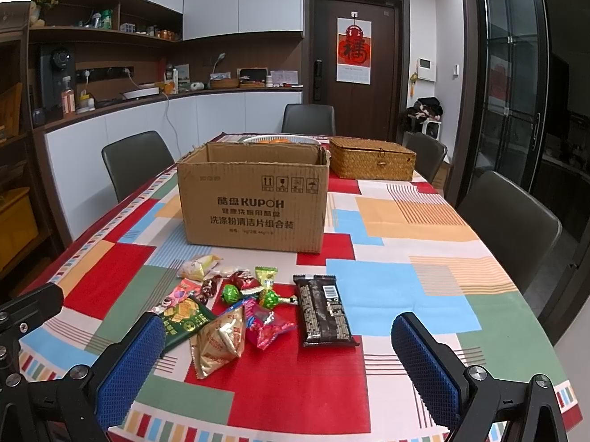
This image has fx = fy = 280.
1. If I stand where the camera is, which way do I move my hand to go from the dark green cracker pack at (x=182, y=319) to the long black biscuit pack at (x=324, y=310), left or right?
Right
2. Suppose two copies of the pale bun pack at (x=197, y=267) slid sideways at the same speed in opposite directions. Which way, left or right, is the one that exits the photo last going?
Right
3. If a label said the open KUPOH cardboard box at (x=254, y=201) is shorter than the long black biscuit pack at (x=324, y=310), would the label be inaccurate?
Yes
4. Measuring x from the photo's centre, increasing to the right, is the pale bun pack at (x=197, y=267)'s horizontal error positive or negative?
Negative
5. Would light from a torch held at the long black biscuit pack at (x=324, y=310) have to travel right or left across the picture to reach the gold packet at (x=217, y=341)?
Left
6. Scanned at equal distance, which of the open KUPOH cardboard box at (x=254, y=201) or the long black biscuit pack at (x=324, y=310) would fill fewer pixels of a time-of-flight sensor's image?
The long black biscuit pack
